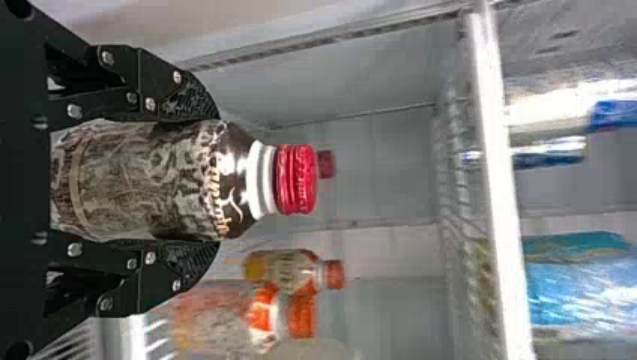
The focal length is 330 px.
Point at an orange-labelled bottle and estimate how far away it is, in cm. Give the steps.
Location: (293, 269)
Edge pixels: (244, 272), (343, 272)
Apparent size = 343 − 244 = 99 px
True size ≈ 13.0 cm
Depth = focal length × true size ÷ apparent size = 330 × 13.0 ÷ 99 = 43.3 cm
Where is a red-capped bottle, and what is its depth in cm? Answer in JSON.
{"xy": [176, 182], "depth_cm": 14.5}
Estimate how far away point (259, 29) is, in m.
0.247
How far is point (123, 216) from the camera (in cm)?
15.7
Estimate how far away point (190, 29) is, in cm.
23.9
